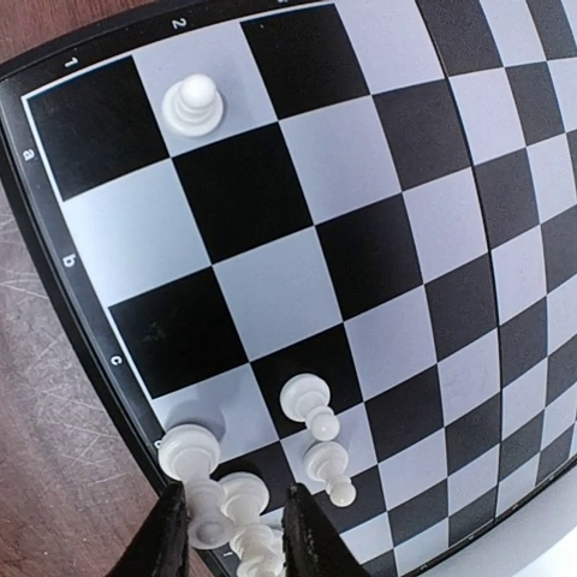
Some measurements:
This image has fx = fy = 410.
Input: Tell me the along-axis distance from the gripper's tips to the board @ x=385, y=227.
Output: Approx. 5.3cm
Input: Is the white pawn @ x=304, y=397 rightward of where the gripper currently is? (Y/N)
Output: Y
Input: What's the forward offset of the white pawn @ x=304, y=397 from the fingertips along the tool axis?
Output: Approx. 3.3cm
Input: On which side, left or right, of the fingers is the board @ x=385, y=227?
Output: Right
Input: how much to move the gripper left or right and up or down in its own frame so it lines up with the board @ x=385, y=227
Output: Right 4.6cm; up 5.6cm
